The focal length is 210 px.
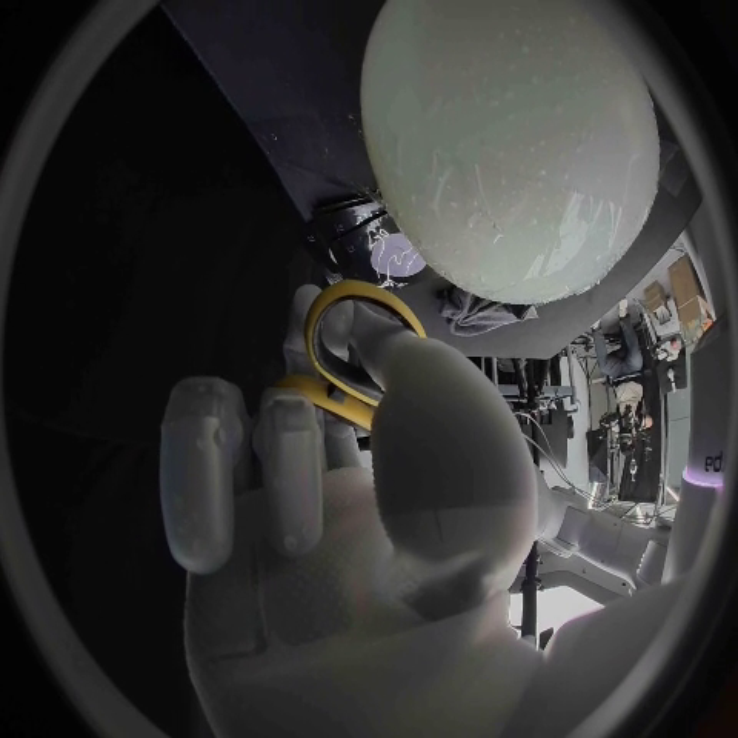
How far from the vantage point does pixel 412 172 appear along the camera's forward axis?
6.5 cm

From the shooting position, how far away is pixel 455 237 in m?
0.07

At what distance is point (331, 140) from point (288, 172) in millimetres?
62

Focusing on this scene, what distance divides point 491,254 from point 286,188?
24.1 cm

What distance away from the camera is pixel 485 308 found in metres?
0.35

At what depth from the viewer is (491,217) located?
0.06 metres

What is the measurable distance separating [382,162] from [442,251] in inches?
1.63

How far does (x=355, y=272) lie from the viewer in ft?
1.04

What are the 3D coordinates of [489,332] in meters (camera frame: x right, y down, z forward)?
(0.320, -0.071, 0.464)

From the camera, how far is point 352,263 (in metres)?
0.30

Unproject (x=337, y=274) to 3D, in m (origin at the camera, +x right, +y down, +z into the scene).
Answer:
(-0.041, -0.123, 0.325)

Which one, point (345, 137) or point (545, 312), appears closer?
point (345, 137)

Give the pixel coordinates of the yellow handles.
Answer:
[357,325]

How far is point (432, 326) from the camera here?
0.46m

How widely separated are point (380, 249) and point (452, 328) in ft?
0.69

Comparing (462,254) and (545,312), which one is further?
(545,312)

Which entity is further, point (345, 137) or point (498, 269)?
point (345, 137)

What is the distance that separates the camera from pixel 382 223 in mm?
233
